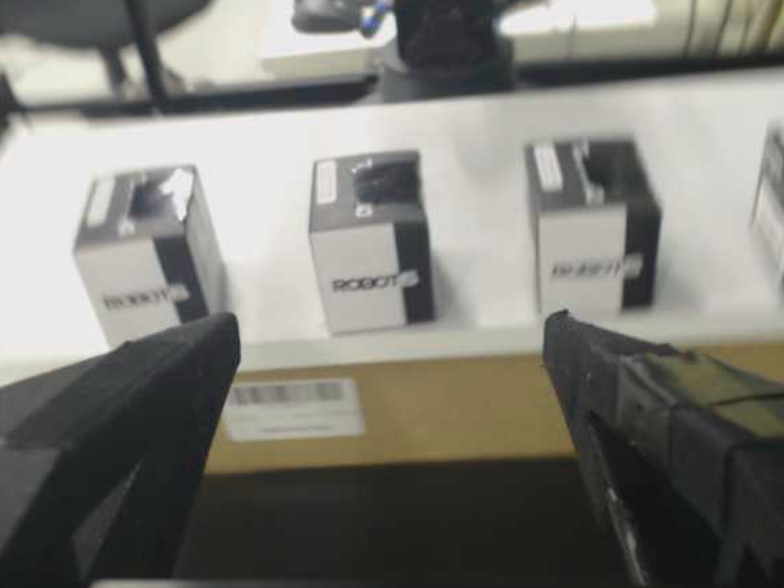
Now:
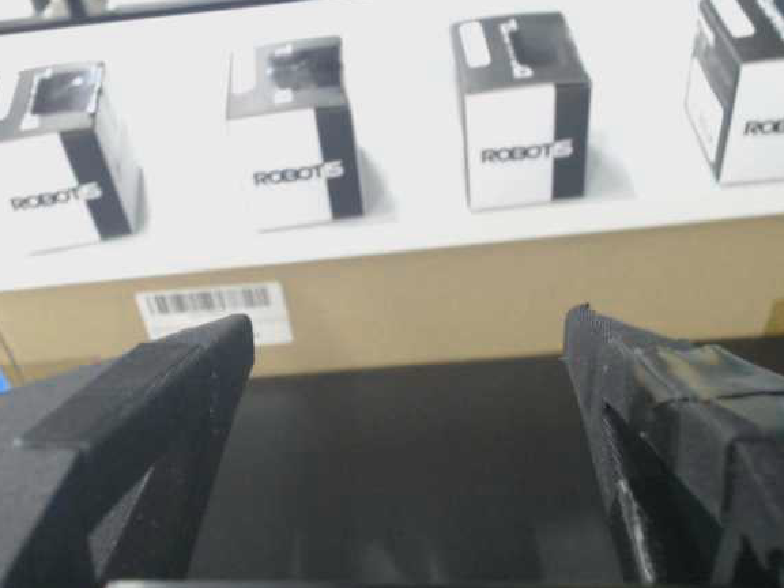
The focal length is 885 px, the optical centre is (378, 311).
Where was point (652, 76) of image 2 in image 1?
[719, 190]
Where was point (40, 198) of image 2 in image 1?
[131, 298]
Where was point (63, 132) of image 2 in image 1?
[156, 239]
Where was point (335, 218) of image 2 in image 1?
[408, 323]
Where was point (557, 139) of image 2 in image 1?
[627, 258]
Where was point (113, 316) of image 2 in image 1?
hidden
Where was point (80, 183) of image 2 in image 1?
[170, 284]
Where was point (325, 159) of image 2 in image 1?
[402, 270]
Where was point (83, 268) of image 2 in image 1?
hidden
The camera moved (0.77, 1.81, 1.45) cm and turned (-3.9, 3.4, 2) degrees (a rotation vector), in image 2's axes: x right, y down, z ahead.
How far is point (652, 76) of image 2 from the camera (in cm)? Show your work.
Same point in image 1: (719, 190)
Lens distortion: small
Corrected for the turn = (719, 190) rotated by (3.9, -3.4, -2) degrees = (658, 120)
Disparity in y = 120 - 76 = 44 px
Pixels from centre = 120 - 311 = -191 px
Depth = (focal length * move down - pixels from centre * move ahead) / disparity = (885 * 1.81 - (-191) * 1.45) / 44 = (1601.85 - (-276.95)) / 44 = 1878.8 / 44 = 42.7 cm
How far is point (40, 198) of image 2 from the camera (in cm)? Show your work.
Same point in image 1: (131, 298)
Lens distortion: small
Corrected for the turn = (131, 298) rotated by (3.9, -3.4, -2) degrees = (71, 247)
Disparity in y = 247 - 198 = 49 px
Pixels from centre = 247 - 311 = -64 px
Depth = (focal length * move down - pixels from centre * move ahead) / disparity = (885 * 1.81 - (-64) * 1.45) / 49 = (1601.85 - (-92.8)) / 49 = 1694.65 / 49 = 34.6 cm
